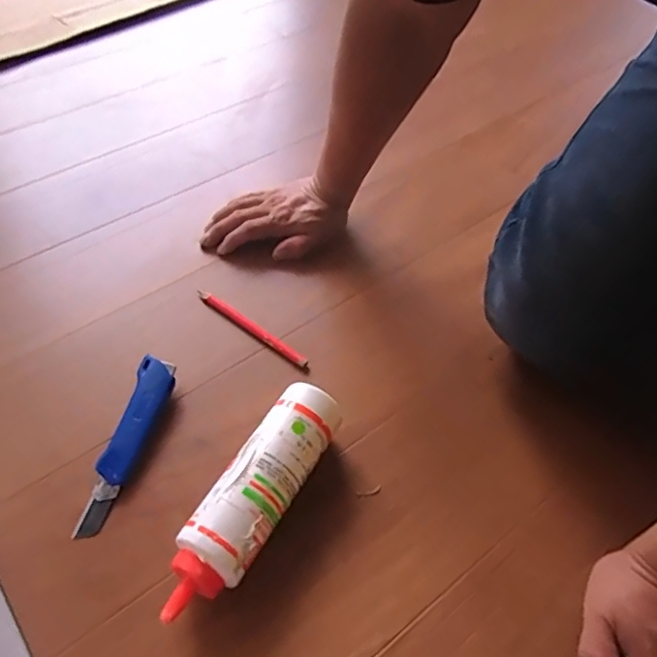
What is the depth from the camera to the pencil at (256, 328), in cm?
60.1
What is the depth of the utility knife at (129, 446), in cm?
51.0
